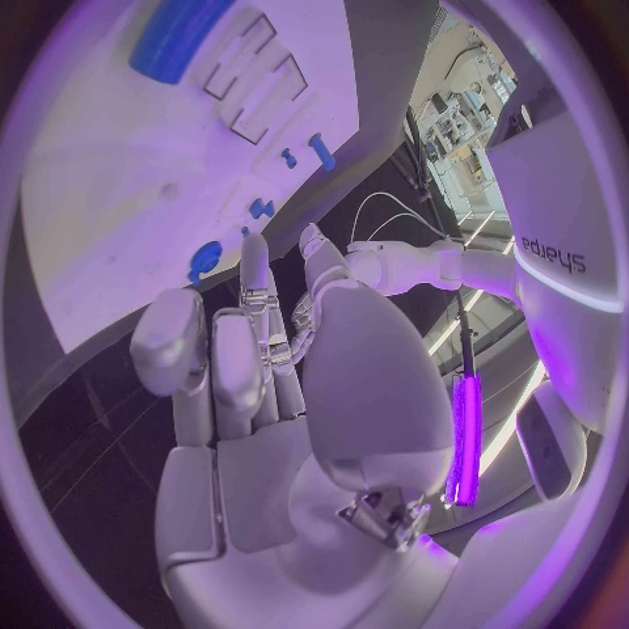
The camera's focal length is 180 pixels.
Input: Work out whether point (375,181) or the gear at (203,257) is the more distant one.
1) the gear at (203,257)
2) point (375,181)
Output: 2) point (375,181)
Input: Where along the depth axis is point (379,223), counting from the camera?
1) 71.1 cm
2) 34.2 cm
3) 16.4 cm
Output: 1) 71.1 cm
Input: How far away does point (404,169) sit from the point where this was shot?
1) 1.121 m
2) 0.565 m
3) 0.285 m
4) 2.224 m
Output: 2) 0.565 m
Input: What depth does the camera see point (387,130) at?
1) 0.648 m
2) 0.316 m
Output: 2) 0.316 m
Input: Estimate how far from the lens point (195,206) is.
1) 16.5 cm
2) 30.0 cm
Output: 1) 16.5 cm
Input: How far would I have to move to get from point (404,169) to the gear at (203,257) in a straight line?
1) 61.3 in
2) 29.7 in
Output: 2) 29.7 in
